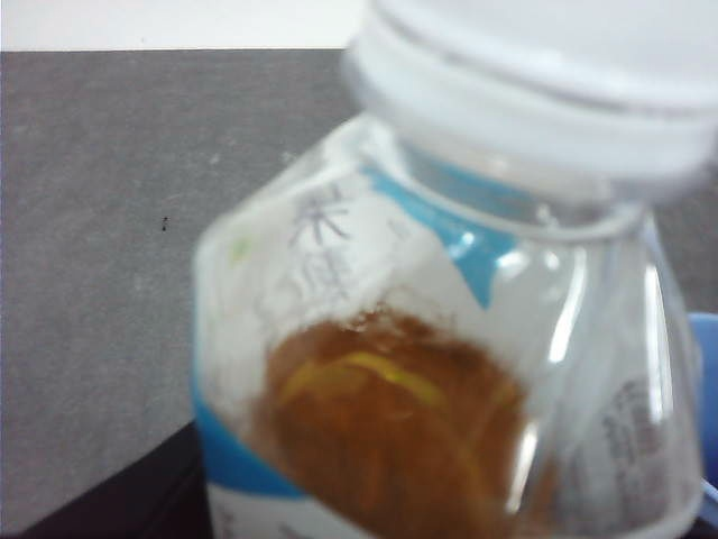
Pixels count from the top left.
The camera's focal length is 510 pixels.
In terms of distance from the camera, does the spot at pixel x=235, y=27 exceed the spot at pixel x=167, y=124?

yes

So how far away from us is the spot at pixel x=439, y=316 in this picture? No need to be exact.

~11 inches

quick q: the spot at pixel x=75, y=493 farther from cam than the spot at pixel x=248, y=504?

yes

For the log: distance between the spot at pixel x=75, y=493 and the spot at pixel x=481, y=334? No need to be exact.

~9 inches

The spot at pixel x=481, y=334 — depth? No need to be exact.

~10 inches

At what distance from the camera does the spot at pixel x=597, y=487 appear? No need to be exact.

~3 inches

